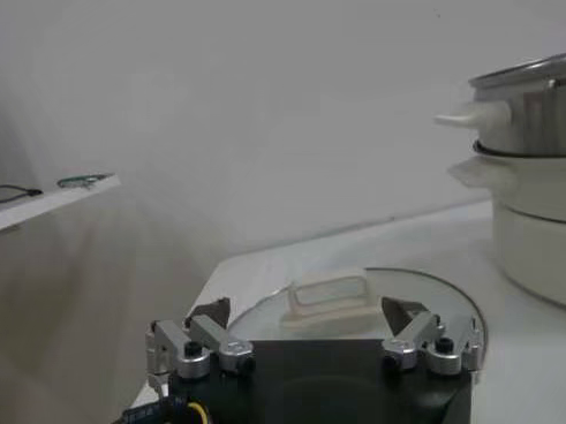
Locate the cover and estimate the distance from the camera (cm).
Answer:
(357,302), 39.4 cm

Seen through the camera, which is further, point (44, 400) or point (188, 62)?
point (44, 400)

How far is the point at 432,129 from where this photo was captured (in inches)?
26.09

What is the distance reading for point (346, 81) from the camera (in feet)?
2.161

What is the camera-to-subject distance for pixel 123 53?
0.692m

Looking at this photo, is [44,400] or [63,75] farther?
[44,400]

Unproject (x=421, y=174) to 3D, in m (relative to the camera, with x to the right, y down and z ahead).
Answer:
(0.251, -0.068, 0.685)

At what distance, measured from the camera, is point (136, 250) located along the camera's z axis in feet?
2.599

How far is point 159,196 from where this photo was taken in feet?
2.476

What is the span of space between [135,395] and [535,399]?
870 mm

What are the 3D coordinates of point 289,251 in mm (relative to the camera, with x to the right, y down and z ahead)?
(13, 73, 694)

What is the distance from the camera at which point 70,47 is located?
0.700m

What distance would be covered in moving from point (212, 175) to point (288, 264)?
0.235 m

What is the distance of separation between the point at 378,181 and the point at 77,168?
59.1cm

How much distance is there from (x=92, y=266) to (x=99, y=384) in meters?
0.302

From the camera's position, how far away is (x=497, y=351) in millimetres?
320

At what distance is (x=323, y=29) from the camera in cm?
64.2
